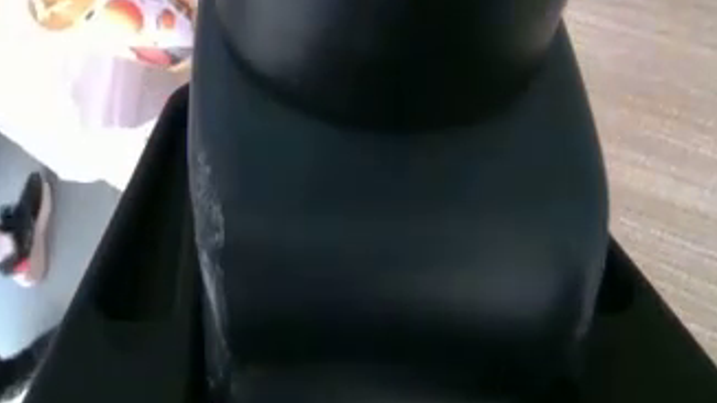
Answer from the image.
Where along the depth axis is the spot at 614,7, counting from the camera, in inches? Around 17.1 inches.
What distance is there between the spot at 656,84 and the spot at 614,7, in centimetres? Around 5.4 centimetres.
